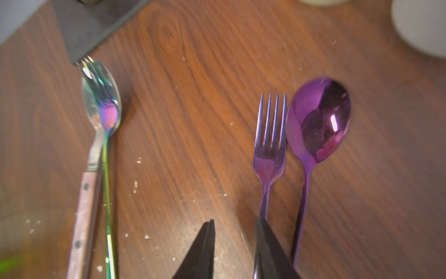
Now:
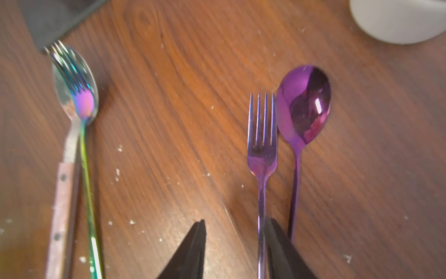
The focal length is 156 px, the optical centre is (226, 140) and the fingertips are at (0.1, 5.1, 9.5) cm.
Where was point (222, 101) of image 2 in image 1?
[242, 117]
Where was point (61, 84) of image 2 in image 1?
[88, 96]
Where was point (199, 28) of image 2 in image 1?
[221, 41]
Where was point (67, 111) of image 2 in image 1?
[93, 122]
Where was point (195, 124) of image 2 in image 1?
[213, 140]
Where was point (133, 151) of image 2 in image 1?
[151, 164]
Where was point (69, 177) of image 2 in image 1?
[91, 186]
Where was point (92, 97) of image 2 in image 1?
[115, 109]
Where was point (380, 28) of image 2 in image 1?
[427, 39]
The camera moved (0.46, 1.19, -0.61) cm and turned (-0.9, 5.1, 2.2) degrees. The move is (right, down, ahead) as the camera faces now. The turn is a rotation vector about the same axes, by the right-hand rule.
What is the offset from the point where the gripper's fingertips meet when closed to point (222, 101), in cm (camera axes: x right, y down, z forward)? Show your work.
Match in image 1: (242, 117)
Lens distortion: small
Corrected for the turn = (242, 117) rotated by (0.9, -5.1, -2.2) degrees = (227, 114)
Shift in y = 114 - 101 = 13 px
Pixels from centre = 114 - 140 = -26 px
Depth = (focal length * move down - pixels from centre * move ahead) / shift = (156 * 1.19 - (-26) * (-0.61)) / 13 = (185.64 - 15.86) / 13 = 169.78 / 13 = 13.1 cm
Right of the camera ≈ -0.3 cm
Down from the camera ≈ -3.0 cm
Offset = (right, down, depth) - fingertips = (-0.3, -3.0, 13.1) - (0.1, 5.1, 9.5) = (-0.4, -8.1, 3.6) cm
Is that point where the fingertips would close? no
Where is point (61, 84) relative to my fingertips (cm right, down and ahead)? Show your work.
Match in image 1: (88, 96)
Lens distortion: small
Corrected for the turn = (88, 96) rotated by (0.9, -5.1, -2.2) degrees = (58, 95)
Shift in y = 95 - 84 = 11 px
Pixels from centre = 95 - 140 = -45 px
Depth = (focal length * move down - pixels from centre * move ahead) / shift = (156 * 1.19 - (-45) * (-0.61)) / 11 = (185.64 - 27.45) / 11 = 158.19 / 11 = 14.4 cm
Right of the camera ≈ -15.3 cm
Down from the camera ≈ -4.8 cm
Offset = (right, down, depth) - fingertips = (-15.3, -4.8, 14.4) - (0.1, 5.1, 9.5) = (-15.4, -9.9, 4.9) cm
Is that point where the fingertips would close? no
